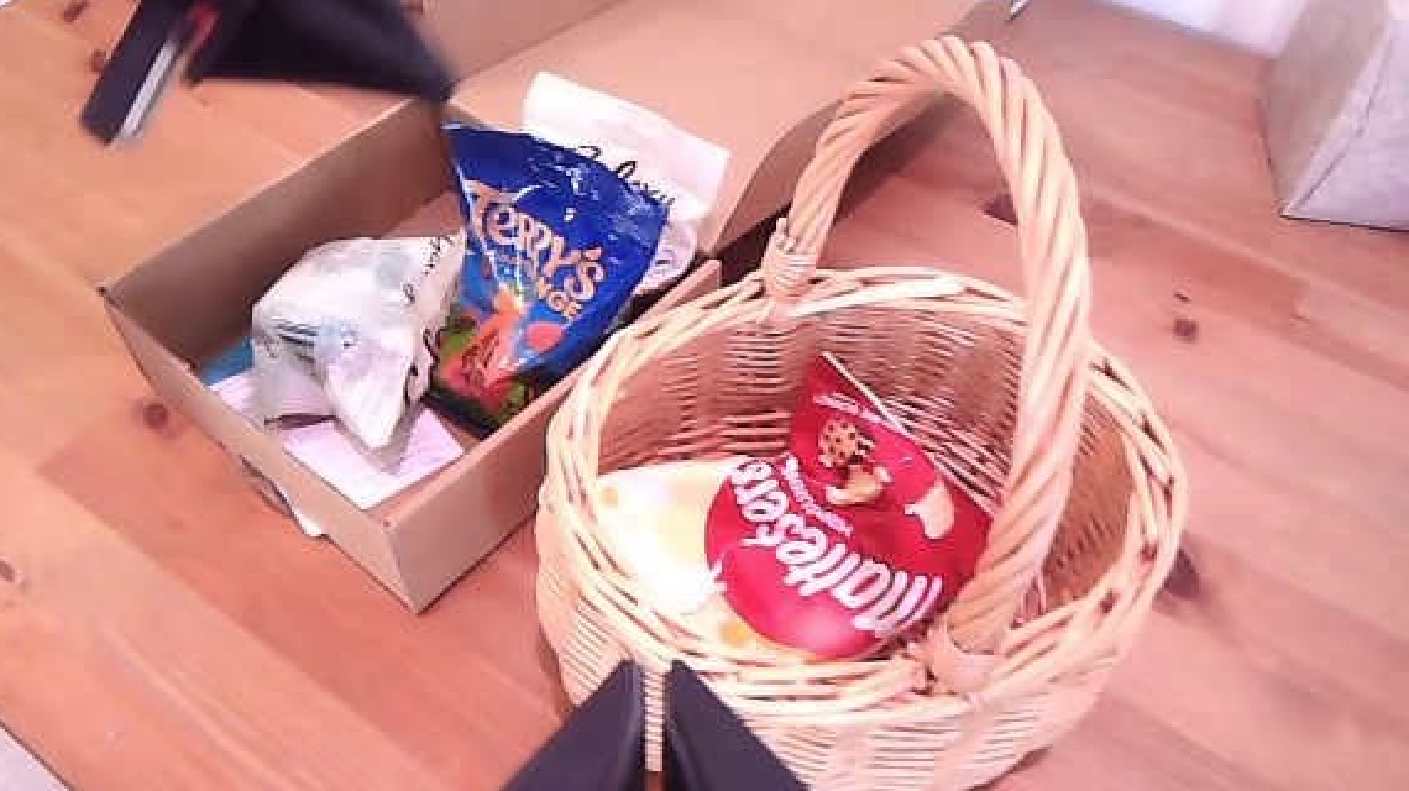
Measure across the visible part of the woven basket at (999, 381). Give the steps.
Actual size ≈ 19.1 cm
Opposite edges: (706, 297), (1103, 679)
Size in pixels = √((1103 − 706)² + (679 − 297)²) = 551 px
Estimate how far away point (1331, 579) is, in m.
0.49
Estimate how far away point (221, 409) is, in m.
0.47
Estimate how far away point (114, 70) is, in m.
0.31
